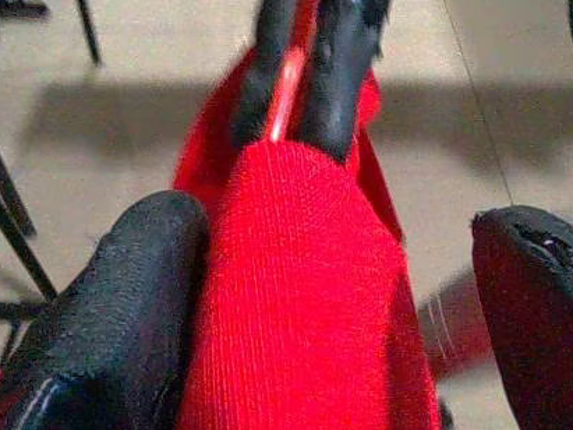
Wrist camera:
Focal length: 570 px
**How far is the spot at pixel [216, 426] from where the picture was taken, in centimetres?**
The camera is 7.0 cm from the spot at pixel [216, 426].

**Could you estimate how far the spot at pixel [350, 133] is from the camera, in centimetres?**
14.4 cm from the camera.

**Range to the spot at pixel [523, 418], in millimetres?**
It's roughly 81 mm from the lens.

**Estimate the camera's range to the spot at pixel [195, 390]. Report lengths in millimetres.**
I'd say 74 mm.

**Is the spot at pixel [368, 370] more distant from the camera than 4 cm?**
yes

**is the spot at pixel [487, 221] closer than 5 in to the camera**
yes

